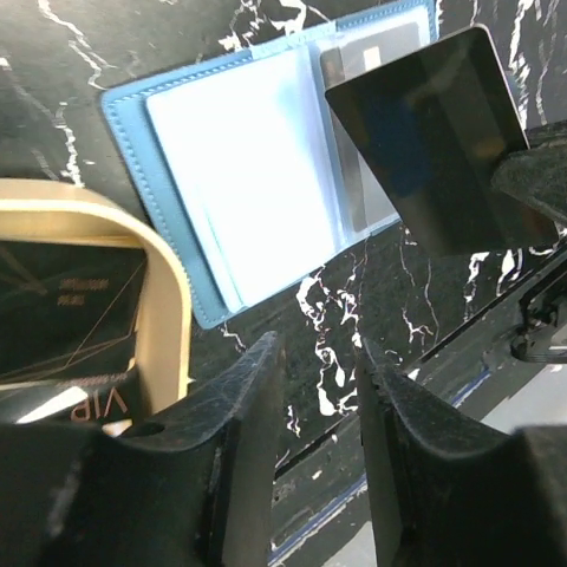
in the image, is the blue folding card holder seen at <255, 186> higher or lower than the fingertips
Higher
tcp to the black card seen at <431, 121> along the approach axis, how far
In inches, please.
Approx. 2.1 in
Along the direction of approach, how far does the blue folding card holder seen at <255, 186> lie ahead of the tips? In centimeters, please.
Approx. 7.3 cm
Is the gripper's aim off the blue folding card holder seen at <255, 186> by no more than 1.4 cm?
No
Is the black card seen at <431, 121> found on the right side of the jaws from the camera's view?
Yes
